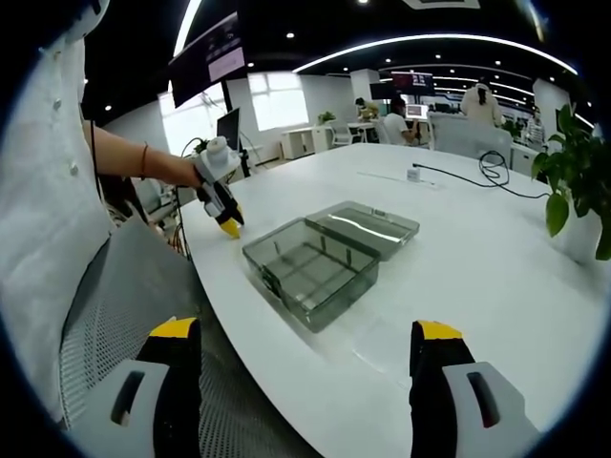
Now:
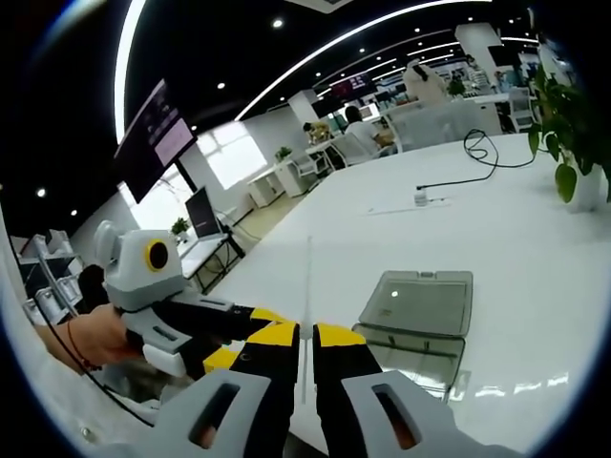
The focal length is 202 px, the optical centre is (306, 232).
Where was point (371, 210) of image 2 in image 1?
[369, 172]
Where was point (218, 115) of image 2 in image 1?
[277, 62]
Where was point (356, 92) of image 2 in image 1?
[414, 88]
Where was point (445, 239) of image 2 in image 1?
[415, 206]
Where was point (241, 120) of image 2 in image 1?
[298, 74]
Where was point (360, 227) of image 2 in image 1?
[352, 179]
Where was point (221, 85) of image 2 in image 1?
[290, 35]
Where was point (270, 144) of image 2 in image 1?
[318, 105]
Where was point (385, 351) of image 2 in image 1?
[314, 254]
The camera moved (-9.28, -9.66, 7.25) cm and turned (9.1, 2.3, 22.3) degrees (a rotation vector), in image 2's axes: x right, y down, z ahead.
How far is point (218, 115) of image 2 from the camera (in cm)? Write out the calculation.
In image 1: (277, 62)
Lens distortion: too large to triangulate
Depth by eye ≈ 434.6 cm
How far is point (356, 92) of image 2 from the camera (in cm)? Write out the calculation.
In image 1: (414, 88)
Lens distortion: too large to triangulate
Depth by eye ≈ 215.8 cm
